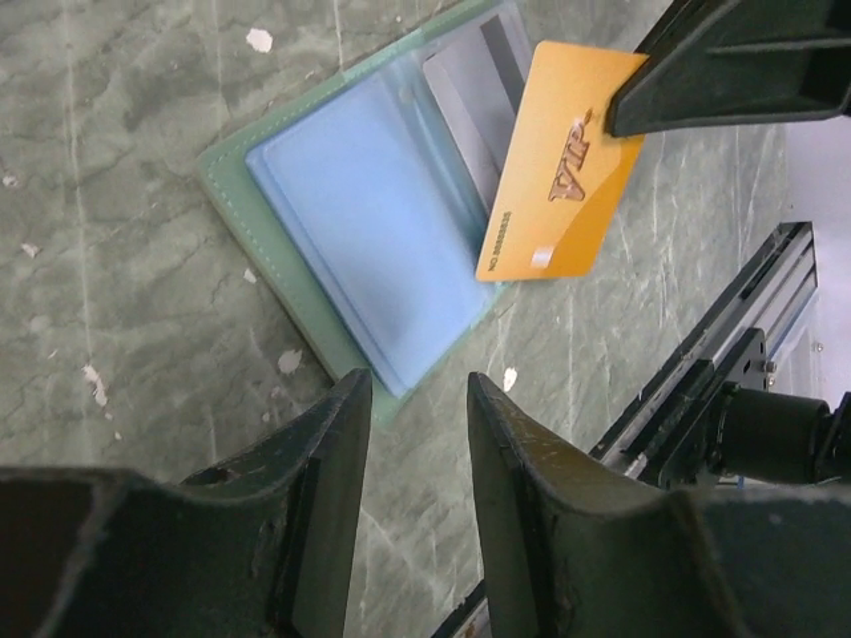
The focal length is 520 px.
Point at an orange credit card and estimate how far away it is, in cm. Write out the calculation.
Pixel: (563, 182)
Opposite edges: (540, 277), (601, 49)
Size in the image = √((601 − 540)² + (277 − 49)²) = 236 px
Physical size ≈ 8.4 cm
Depth = focal length × physical size ÷ size in the image = 520 × 8.4 ÷ 236 = 18.5 cm
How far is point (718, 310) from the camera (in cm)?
39.9
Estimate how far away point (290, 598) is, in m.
0.075
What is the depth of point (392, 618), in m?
0.197
